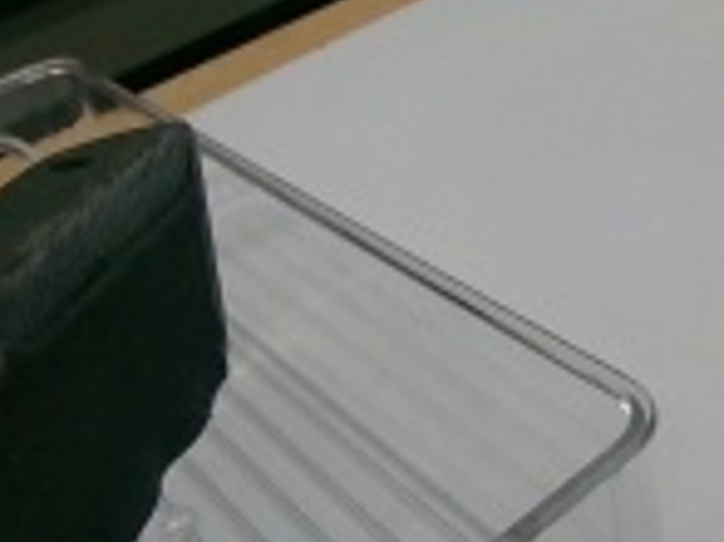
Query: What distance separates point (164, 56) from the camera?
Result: From the viewpoint of this photo, point (164, 56) is 1881 mm away.
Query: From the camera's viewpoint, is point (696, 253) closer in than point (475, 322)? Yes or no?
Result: no
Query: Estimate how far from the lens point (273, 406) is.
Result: From the lens, point (273, 406) is about 295 mm away.
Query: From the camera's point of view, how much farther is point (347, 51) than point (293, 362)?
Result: The front-to-back separation from point (293, 362) back to point (347, 51) is 191 mm.
